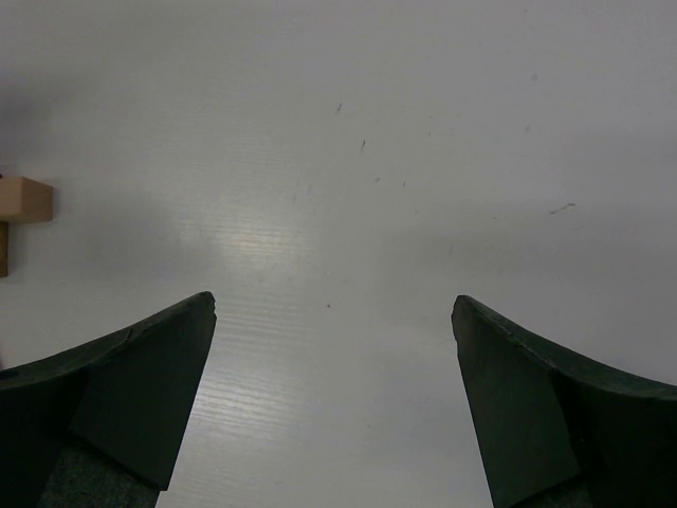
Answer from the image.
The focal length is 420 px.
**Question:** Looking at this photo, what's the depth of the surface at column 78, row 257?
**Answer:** It's 33.0 centimeters away.

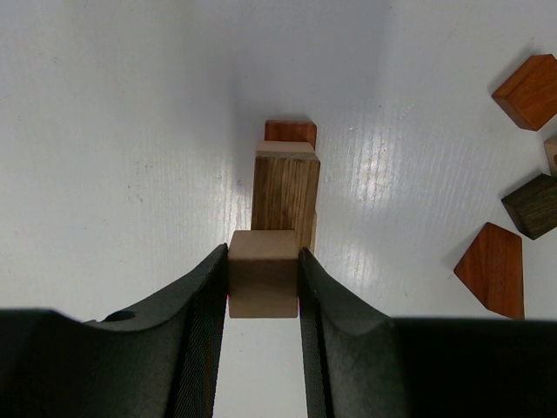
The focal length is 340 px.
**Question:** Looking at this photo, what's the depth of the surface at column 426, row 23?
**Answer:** It's 18.4 centimeters away.

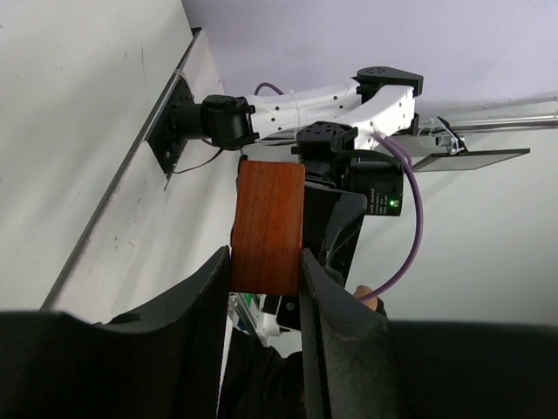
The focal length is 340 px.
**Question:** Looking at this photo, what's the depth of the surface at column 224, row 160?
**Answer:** It's 91.2 centimeters away.

